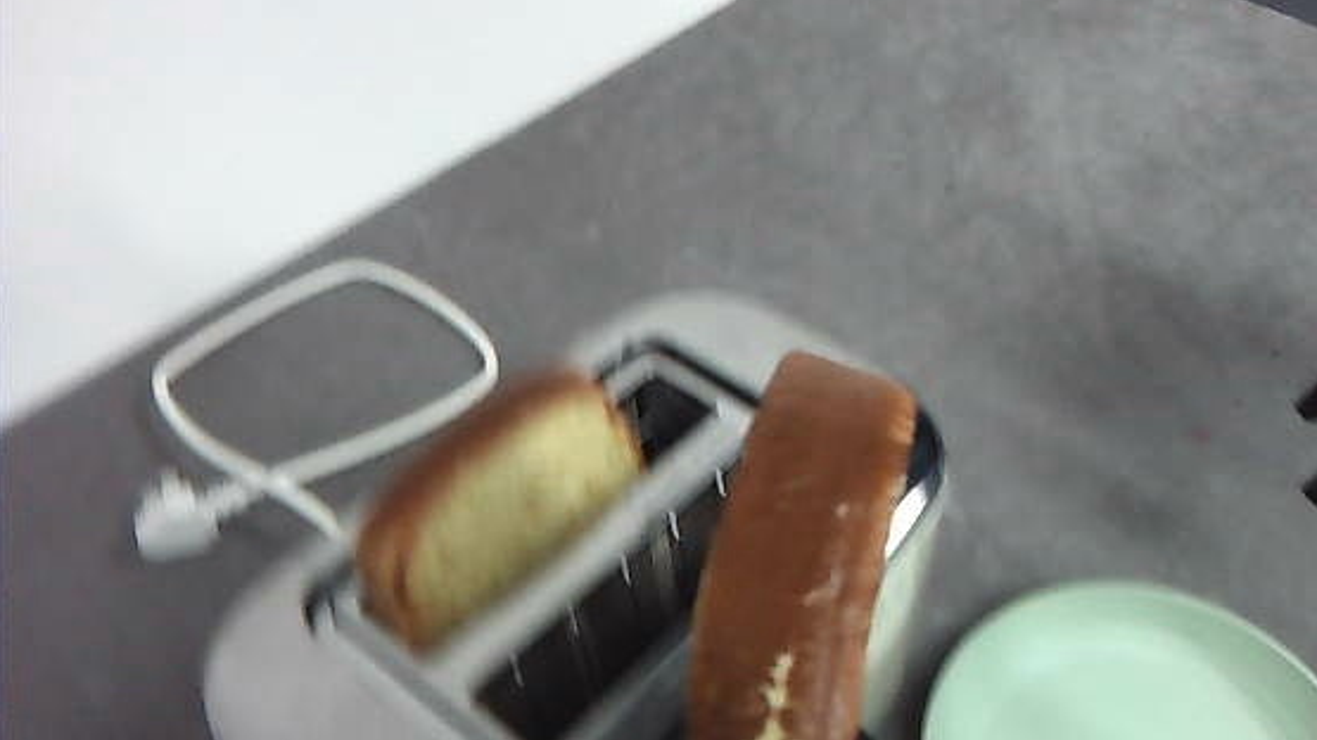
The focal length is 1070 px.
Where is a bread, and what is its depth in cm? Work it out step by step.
Pixel: (791, 620)
Edge pixels: (688, 686), (861, 718)
Apparent size = sqrt((861 - 688)^2 + (718 - 686)^2) = 176 px
Real size ≈ 1.5 cm
Distance from the camera = focal length * real size / apparent size = 1070 * 1.5 / 176 = 9.1 cm
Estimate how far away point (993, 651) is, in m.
0.53
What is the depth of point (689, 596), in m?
0.41
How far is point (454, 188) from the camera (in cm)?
77.9
